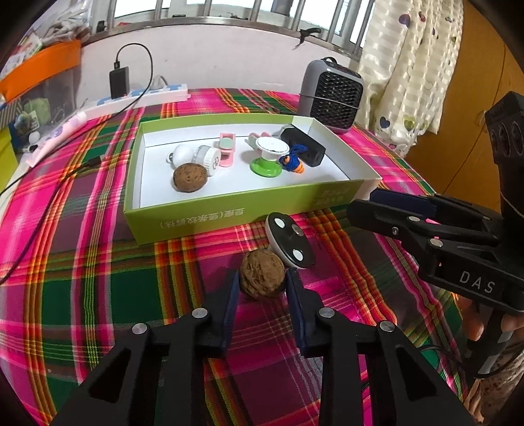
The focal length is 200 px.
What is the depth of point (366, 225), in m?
0.12
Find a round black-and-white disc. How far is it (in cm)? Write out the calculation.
Location: (290, 239)
Opposite edges: (267, 216), (308, 267)
Apparent span = sqrt((308 - 267)^2 + (267 - 216)^2) = 65 px
Actual span ≈ 4.4 cm
Depth = focal length * actual span / apparent span = 200 * 4.4 / 65 = 13.5 cm
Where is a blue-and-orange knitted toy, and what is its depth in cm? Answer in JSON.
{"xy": [293, 162], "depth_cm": 20.5}
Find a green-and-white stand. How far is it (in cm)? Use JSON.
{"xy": [267, 157], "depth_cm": 18.8}
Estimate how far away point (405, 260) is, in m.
0.17
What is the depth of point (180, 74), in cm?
41.7
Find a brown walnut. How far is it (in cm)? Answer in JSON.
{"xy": [262, 274], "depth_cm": 10.9}
